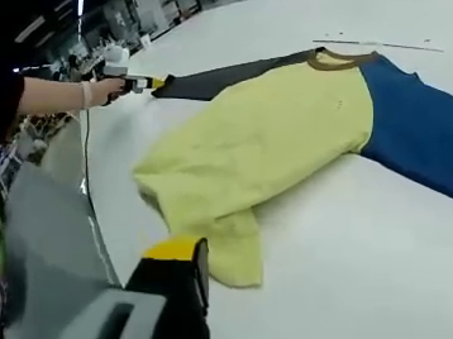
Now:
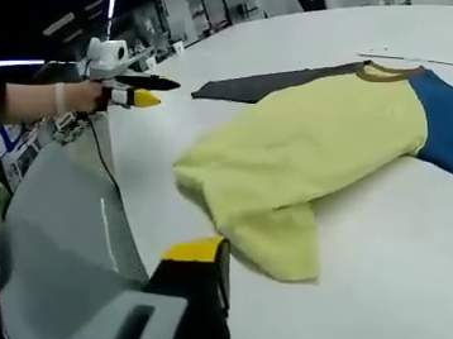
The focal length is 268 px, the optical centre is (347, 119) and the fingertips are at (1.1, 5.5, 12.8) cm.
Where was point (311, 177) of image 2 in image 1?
[253, 183]
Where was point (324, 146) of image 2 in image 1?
[270, 145]
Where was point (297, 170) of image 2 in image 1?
[245, 172]
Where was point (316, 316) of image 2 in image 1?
[262, 320]
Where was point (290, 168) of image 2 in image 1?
[238, 171]
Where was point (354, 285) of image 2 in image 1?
[295, 290]
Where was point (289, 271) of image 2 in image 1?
[234, 277]
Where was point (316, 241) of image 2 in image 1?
[259, 246]
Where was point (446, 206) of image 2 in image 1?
[386, 207]
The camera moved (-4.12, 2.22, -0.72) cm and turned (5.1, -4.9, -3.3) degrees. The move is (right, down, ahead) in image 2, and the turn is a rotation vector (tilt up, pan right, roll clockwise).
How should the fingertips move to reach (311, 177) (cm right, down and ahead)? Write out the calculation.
Match in image 1: (253, 183)
Lens distortion: too large to triangulate
Depth by eye ≈ 25.4 cm
Right of the camera = (x - centre x) × depth / focal length = (311 - 347) × 25.4 / 268 = -3.4 cm
Down from the camera = (y - centre y) × depth / focal length = (177 - 119) × 25.4 / 268 = 5.5 cm
From the fingertips = (right, down, depth) - fingertips = (-3.4, 5.5, 25.4) - (1.1, 5.5, 12.8) = (-4.5, 0.0, 12.6) cm
Between the fingers? no
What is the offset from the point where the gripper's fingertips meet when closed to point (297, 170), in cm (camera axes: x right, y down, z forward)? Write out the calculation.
Match in image 1: (245, 172)
Lens distortion: too large to triangulate
Depth by eye ≈ 29.6 cm
Right of the camera = (x - centre x) × depth / focal length = (297 - 347) × 29.6 / 268 = -5.5 cm
Down from the camera = (y - centre y) × depth / focal length = (170 - 119) × 29.6 / 268 = 5.6 cm
From the fingertips = (right, down, depth) - fingertips = (-5.5, 5.6, 29.6) - (1.1, 5.5, 12.8) = (-6.6, 0.1, 16.8) cm
Between the fingers? no
